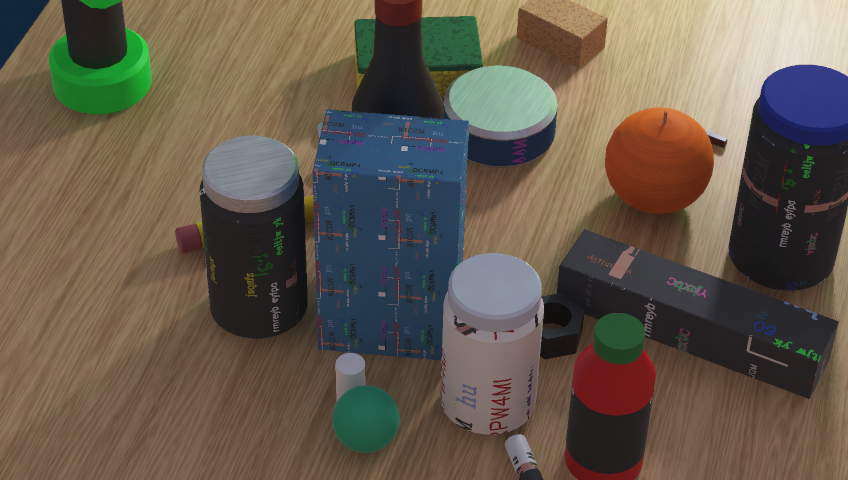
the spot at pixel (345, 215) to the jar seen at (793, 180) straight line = 0.30m.
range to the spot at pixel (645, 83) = 1.49m.
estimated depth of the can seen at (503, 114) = 1.40m.
